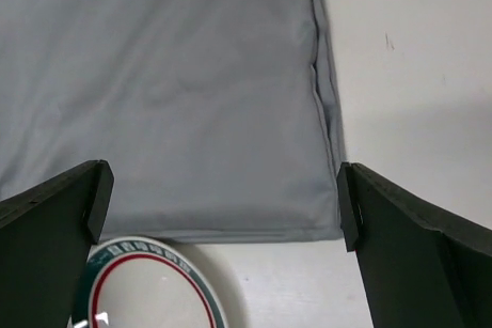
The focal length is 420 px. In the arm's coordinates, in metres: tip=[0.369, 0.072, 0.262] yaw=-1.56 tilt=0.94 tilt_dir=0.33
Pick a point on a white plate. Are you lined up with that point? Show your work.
White plate: at (149, 318)
Where the gripper would land, going straight down: (343, 140)
Error right in the image ≈ -0.207 m
Error up in the image ≈ -0.201 m
Image right, in the arm's axes = (cos(yaw), sin(yaw)) = (cos(-1.56), sin(-1.56)) = (0.011, -1.000)
Image up, in the arm's axes = (-sin(yaw), cos(yaw)) = (1.000, 0.011)
Move = error right × image right + error up × image up = -0.207 × (0.011, -1.000) + (-0.201) × (1.000, 0.011) = (-0.203, 0.205) m
New position = tip + move = (0.369, 0.072) + (-0.203, 0.205) = (0.166, 0.277) m
Length of the move = √((-0.203)² + 0.205²) = 0.289 m
Lined up (within 0.02 m)? 0.289 ≥ 0.02, so no
